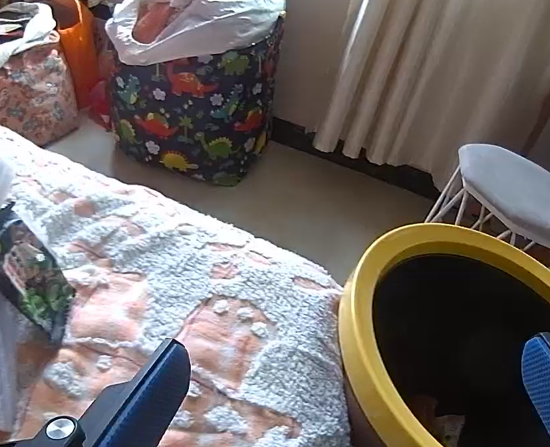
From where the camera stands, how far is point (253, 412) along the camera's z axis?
217mm

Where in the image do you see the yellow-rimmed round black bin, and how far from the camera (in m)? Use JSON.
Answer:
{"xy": [391, 428], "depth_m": 0.190}

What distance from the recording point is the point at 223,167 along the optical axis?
1.217 meters

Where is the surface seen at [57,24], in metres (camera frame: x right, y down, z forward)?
(-0.815, -0.700, 1.200)

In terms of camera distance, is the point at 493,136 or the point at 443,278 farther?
the point at 493,136

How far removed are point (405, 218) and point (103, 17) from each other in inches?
55.34

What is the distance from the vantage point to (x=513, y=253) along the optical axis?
0.350 meters

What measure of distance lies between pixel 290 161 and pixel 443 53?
63.7 cm

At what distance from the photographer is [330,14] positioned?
1.195 m

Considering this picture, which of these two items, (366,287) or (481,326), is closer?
(366,287)

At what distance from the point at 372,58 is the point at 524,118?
0.529 meters

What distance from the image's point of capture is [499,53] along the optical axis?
3.274 feet

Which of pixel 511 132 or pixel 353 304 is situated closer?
pixel 353 304

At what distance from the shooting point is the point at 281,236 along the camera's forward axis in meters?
1.145

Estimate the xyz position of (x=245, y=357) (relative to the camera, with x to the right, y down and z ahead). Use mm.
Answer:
(-20, 83, 246)

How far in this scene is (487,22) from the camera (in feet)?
3.280

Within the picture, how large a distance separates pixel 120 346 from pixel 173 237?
4.09 inches

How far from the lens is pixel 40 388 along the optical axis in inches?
7.30
